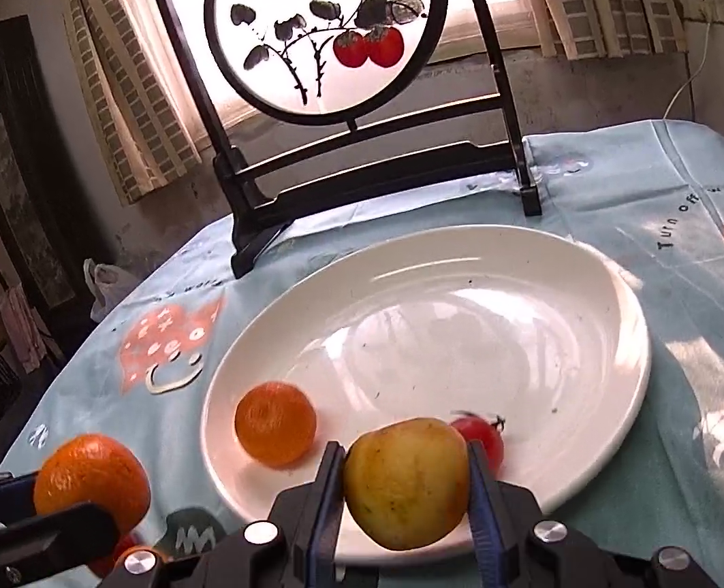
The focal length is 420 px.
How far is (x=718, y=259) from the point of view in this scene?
0.680ft

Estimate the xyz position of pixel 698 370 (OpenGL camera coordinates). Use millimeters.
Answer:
(158, -31, -148)

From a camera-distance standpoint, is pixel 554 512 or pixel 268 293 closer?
pixel 554 512

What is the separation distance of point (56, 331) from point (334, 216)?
1767mm

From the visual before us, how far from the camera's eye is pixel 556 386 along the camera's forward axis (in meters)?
0.192

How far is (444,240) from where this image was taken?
1.048 feet

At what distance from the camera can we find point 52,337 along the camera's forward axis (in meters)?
1.622

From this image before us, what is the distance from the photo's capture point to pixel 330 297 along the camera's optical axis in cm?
32.5

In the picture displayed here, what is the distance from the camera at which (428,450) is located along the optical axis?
9.8 centimetres

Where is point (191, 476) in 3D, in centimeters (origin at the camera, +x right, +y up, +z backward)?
(-11.5, -11.4, -23.9)

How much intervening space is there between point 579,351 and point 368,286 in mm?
170

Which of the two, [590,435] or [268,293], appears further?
[268,293]

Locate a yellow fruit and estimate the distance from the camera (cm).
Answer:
(405,491), 9.4 cm

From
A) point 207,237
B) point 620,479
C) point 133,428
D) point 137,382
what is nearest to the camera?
point 620,479

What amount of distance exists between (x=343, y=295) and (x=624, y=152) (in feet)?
1.270

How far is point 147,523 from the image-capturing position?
0.706ft

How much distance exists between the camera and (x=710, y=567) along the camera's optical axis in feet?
0.287

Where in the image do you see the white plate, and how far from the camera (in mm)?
[548,337], 222 mm

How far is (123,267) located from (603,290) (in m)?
1.762
